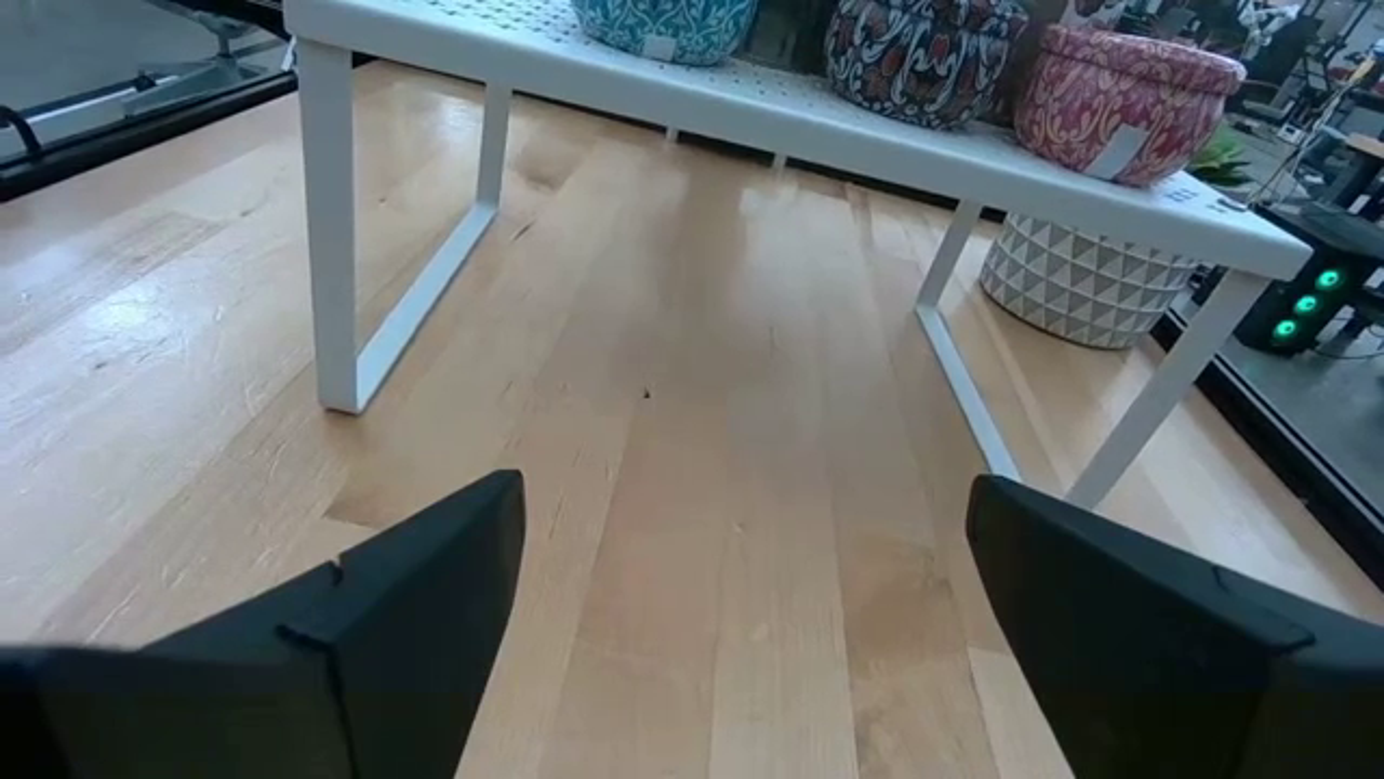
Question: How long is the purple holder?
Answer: Somewhere around 5.7 cm.

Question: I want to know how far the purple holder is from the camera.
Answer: Close to 21.2 cm.

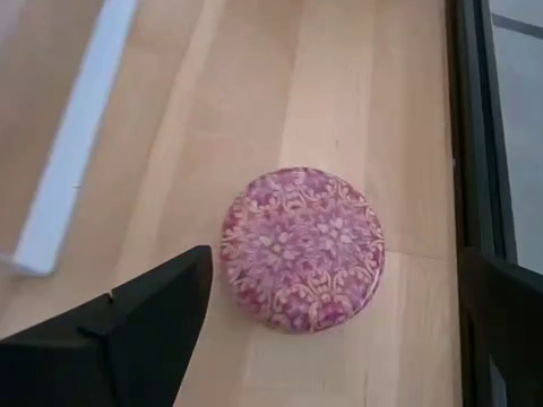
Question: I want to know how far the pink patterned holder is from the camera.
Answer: Close to 13.6 cm.

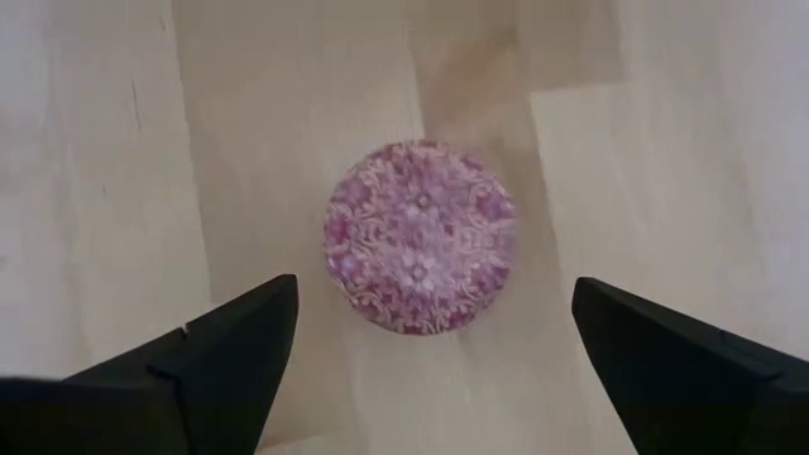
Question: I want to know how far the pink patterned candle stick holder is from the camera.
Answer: Close to 13.2 cm.

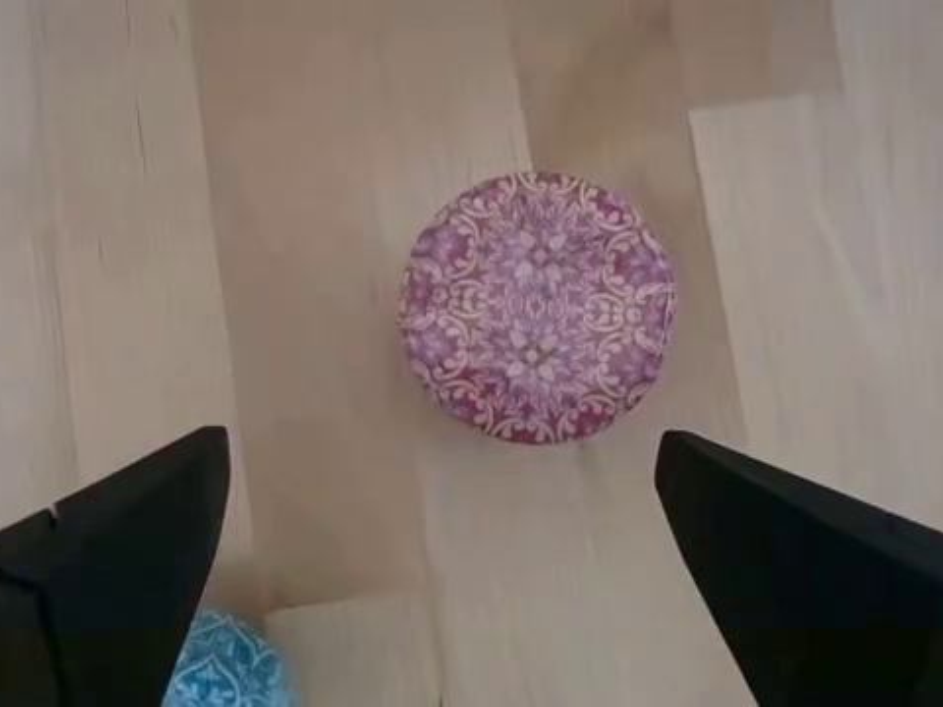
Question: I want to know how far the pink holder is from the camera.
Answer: Close to 14.4 cm.

